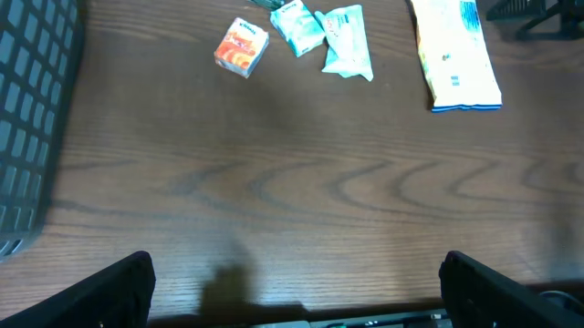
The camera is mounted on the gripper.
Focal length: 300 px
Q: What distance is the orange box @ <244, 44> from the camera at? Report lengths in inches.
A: Looks like 16.5 inches.
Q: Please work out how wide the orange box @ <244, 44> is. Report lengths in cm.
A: Just about 5.6 centimeters.
